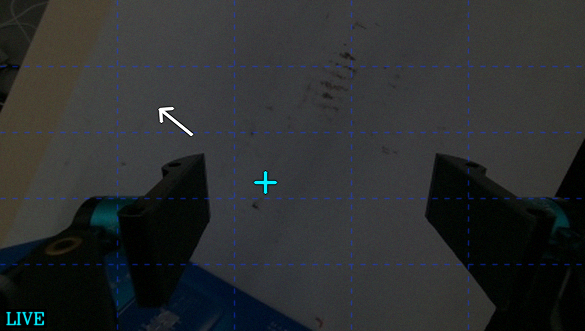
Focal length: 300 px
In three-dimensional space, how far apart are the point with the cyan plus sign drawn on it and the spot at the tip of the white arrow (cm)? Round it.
Looks like 14 cm.
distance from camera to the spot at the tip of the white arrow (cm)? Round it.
It's roughly 33 cm from the lens.
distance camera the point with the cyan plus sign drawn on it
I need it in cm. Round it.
Its depth is about 31 cm.
